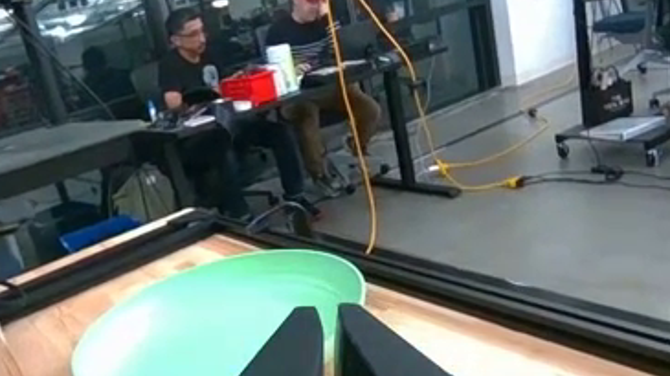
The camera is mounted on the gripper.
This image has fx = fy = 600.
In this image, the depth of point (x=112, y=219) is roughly 3.33 m.
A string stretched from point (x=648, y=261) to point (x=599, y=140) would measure 1.47 m.
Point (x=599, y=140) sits 3.58 m from the camera.
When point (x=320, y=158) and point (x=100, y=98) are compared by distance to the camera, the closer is point (x=320, y=158).
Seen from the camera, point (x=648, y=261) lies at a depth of 2.25 m.
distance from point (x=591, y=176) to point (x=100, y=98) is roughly 2.80 m
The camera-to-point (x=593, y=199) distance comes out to 2.90 m.
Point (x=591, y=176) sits 3.17 m from the camera.
